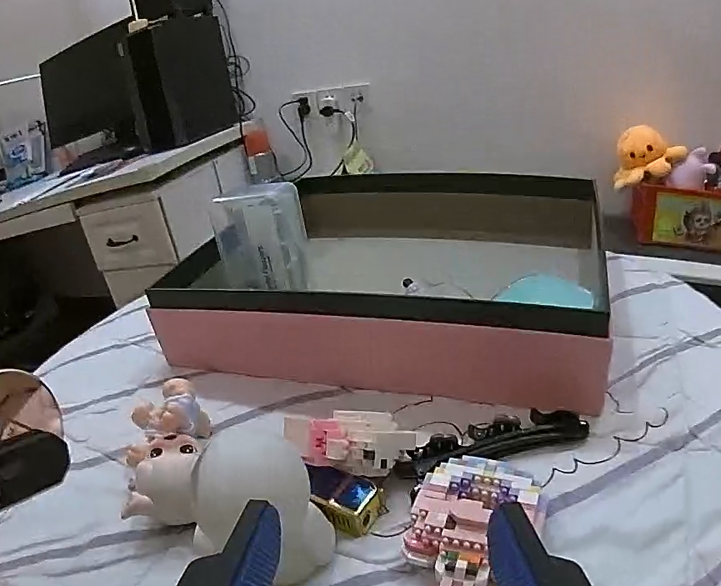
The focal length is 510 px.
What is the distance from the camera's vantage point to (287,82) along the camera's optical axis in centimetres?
144.1

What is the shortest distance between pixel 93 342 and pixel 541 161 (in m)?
1.241

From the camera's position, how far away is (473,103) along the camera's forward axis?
4.290 ft

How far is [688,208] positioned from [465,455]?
112.9 centimetres

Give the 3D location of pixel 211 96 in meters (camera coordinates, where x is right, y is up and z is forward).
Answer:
(-0.418, 0.570, 1.345)

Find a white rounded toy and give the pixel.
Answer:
(253,492)

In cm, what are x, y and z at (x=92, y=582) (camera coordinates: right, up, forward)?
(-12.0, -11.9, 17.5)

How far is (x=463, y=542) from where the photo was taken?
15.7 cm

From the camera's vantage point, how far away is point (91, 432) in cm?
27.2

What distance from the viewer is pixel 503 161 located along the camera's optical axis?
1.355 m

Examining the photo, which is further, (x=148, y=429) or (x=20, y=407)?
(x=148, y=429)

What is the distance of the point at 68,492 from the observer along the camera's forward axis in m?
0.228

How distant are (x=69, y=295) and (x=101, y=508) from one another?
94.83 inches

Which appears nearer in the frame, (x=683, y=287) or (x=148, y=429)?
(x=148, y=429)

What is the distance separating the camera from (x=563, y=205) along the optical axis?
39.9 centimetres

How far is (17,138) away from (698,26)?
249.1cm

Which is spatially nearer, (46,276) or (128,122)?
(128,122)

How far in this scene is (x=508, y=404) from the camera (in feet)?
0.800
